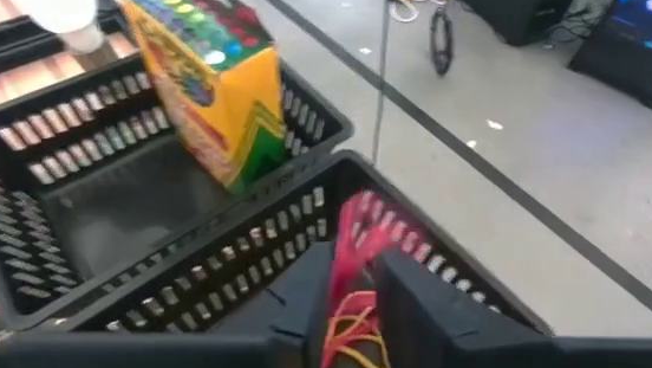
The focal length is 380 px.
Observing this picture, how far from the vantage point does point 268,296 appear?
0.071 m

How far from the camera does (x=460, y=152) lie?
5.141 ft

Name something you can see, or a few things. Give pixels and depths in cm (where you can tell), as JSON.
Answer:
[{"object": "crayon box", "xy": [209, 82], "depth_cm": 14.4}, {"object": "red rubber band", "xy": [359, 247]}]

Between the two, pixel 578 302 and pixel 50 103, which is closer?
pixel 50 103

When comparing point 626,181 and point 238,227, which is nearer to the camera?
point 238,227

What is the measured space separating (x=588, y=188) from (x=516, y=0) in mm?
999

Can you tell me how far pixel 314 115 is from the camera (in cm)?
20.0

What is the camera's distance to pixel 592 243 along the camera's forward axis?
4.457 ft

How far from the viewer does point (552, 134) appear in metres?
1.670

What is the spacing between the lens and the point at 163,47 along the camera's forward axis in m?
0.160

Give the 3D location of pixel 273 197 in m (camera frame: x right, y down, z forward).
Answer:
(-0.022, 0.006, 0.160)

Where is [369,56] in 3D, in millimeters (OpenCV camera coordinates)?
(207, -615, 1860)

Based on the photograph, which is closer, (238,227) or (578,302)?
(238,227)

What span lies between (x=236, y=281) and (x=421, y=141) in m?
1.486

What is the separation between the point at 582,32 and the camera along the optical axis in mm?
1979

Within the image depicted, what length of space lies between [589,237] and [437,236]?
5.031 feet

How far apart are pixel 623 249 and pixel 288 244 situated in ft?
5.257

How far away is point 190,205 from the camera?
0.712ft
